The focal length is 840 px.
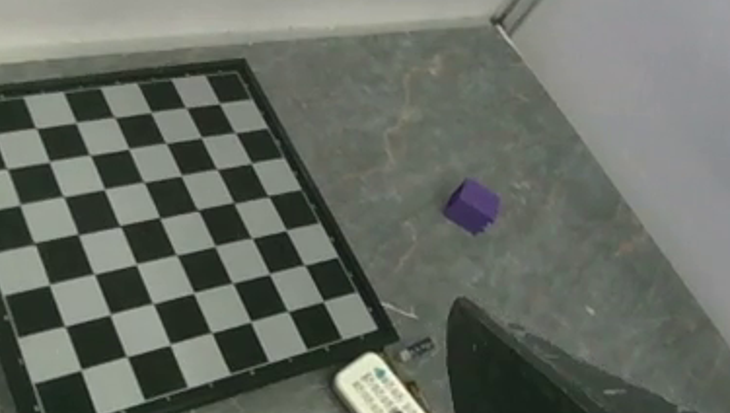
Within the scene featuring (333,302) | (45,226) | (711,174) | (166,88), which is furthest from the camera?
(711,174)

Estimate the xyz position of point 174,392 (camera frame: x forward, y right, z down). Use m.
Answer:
(0.594, -0.139, 0.134)

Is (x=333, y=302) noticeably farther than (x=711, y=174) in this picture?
No

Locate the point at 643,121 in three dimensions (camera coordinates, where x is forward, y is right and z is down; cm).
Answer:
(101.6, 30.5, -9.5)

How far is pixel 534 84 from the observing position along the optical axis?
105.0 cm

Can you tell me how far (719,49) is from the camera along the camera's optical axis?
0.938 m

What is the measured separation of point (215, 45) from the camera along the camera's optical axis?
85.5cm

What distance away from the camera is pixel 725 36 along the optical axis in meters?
0.931

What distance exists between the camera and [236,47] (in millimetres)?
865

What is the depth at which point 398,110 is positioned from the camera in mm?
914

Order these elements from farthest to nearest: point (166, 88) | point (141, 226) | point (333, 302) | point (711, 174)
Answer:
point (711, 174)
point (166, 88)
point (333, 302)
point (141, 226)

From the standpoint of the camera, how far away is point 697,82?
37.77 inches

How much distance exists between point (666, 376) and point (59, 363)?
1.907 ft

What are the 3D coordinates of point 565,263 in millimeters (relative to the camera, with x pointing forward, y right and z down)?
(893, 194, 58)

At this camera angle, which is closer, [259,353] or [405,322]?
[259,353]

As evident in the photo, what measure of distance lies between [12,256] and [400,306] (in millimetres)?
340

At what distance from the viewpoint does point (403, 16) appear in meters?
1.013

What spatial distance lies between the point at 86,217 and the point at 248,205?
14.3cm

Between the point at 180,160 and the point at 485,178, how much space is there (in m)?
0.344

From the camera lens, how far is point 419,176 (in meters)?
0.870

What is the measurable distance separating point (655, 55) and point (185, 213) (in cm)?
57.8

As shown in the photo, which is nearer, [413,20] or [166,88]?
[166,88]

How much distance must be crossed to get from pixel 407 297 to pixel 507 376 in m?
0.651
